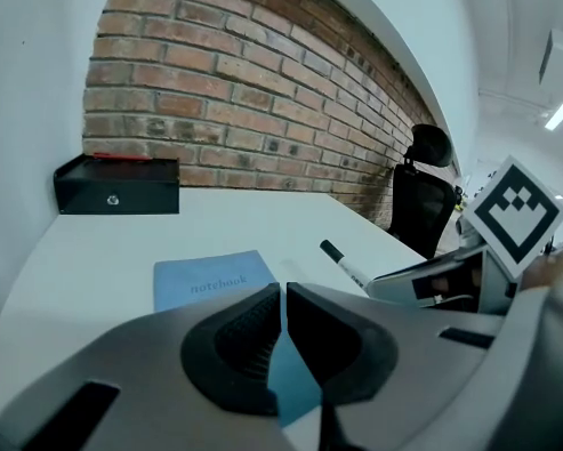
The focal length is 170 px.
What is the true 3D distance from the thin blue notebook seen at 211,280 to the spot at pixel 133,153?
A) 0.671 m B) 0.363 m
B)
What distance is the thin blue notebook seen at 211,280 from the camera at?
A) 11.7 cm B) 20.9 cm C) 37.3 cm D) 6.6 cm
B)
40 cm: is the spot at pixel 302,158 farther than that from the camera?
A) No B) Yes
B)
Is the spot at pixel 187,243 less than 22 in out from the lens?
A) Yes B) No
A)
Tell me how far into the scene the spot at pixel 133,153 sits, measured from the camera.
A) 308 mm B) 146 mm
A)
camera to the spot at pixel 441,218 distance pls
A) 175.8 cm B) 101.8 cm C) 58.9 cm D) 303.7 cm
C)
